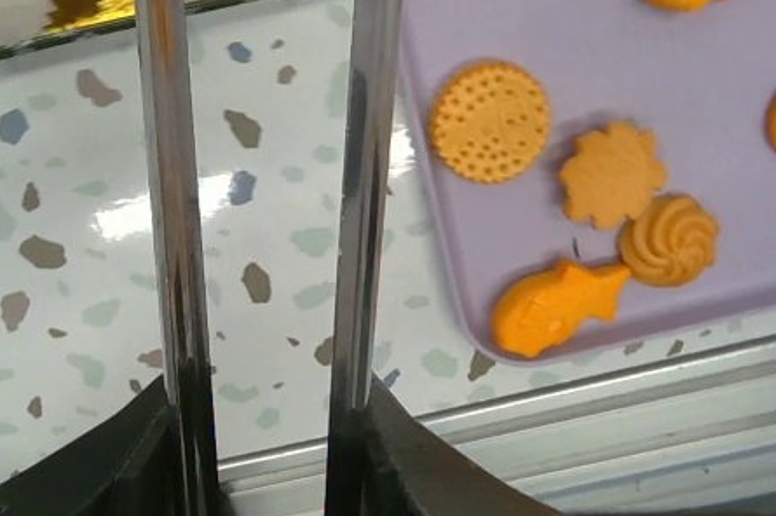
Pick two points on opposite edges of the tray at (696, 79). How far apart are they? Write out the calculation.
Physical size: about 14.8 cm
Edges: (407, 100), (769, 100)
Size in the image = 769 - 407 = 362 px
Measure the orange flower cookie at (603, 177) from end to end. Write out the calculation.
Physical size: about 3.9 cm
Edges: (565, 194), (657, 156)
Size in the image = sqrt((657 - 565)^2 + (194 - 156)^2) = 100 px
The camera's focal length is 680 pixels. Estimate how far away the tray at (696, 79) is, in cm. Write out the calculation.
Depth = focal length * physical size / size in the image = 680 * 14.8 / 362 = 27.8 cm
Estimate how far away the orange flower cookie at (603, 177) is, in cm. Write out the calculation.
Depth = focal length * physical size / size in the image = 680 * 3.9 / 100 = 26.5 cm
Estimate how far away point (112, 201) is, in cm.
29.8
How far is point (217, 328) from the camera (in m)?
0.320
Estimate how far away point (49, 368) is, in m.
0.330
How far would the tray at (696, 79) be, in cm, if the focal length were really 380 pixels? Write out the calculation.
Depth = focal length * physical size / size in the image = 380 * 14.8 / 362 = 15.5 cm
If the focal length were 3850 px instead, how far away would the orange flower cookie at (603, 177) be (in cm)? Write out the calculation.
Depth = focal length * physical size / size in the image = 3850 * 3.9 / 100 = 150.2 cm
